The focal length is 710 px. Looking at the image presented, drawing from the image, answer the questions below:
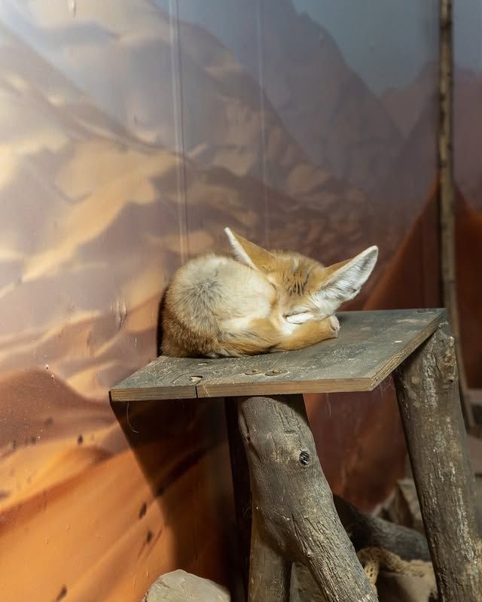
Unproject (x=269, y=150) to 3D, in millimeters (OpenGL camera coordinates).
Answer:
(121, 629, -2975)

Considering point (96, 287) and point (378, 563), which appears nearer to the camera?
point (96, 287)

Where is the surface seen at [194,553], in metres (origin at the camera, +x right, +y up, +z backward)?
(-0.15, -0.82, -2.31)

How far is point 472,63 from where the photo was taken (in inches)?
202

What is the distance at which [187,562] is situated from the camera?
89.2 inches

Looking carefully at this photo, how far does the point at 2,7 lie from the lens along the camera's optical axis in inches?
58.8

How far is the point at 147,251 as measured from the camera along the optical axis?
6.84 feet

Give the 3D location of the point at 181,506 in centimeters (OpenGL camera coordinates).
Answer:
(-19, -65, -224)

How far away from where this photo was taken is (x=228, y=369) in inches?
72.6

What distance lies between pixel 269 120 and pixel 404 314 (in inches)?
40.0

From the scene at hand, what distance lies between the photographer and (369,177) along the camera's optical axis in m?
4.04

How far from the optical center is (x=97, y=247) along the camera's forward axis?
5.99 feet

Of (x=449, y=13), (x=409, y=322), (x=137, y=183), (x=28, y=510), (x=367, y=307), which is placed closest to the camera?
(x=28, y=510)

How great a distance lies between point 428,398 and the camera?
2.49 meters

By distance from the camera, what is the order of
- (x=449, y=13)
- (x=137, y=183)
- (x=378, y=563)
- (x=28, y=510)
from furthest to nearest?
1. (x=449, y=13)
2. (x=378, y=563)
3. (x=137, y=183)
4. (x=28, y=510)

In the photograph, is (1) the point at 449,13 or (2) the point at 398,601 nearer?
(2) the point at 398,601

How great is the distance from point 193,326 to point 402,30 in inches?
128

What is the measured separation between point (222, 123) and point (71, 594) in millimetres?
1623

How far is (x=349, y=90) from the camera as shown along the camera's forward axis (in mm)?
3799

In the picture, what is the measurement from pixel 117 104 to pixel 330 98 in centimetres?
191

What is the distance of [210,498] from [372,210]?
7.18 ft

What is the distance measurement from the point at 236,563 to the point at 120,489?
84 cm

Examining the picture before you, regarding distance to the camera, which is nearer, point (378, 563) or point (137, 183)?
point (137, 183)
